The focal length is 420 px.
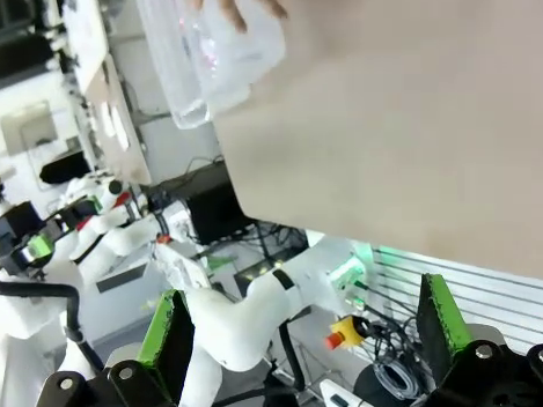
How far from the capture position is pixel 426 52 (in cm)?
42.5

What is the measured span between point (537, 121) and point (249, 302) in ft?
2.124

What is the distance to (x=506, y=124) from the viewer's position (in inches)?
14.81

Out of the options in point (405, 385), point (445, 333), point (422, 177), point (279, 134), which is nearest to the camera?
point (445, 333)

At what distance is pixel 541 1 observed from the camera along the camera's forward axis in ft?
0.950

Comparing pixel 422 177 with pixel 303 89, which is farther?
pixel 303 89

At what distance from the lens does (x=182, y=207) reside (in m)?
2.006

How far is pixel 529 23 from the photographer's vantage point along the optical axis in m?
0.309

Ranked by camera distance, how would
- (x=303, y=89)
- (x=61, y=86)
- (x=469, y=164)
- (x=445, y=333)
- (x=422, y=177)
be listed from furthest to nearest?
1. (x=61, y=86)
2. (x=303, y=89)
3. (x=422, y=177)
4. (x=469, y=164)
5. (x=445, y=333)

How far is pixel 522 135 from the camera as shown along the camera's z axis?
36.5 cm

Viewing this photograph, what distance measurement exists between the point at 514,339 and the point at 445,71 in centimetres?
49.9

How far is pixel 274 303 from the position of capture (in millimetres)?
845

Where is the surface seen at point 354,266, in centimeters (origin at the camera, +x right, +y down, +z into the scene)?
(18.5, 14.1, 91.8)

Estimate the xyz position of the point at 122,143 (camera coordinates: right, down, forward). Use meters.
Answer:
(-0.755, -0.296, 2.021)

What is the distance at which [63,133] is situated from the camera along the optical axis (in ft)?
15.632

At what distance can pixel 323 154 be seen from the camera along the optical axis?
2.182 feet

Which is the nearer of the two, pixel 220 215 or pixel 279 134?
pixel 279 134

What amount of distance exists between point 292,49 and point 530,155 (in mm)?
398

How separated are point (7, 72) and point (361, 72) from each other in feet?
16.621

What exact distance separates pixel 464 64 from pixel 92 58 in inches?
78.63

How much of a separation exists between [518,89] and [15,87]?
5.297 m

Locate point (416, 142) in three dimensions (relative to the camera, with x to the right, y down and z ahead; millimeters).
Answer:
(177, -74, 493)

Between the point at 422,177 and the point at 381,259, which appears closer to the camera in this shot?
the point at 422,177
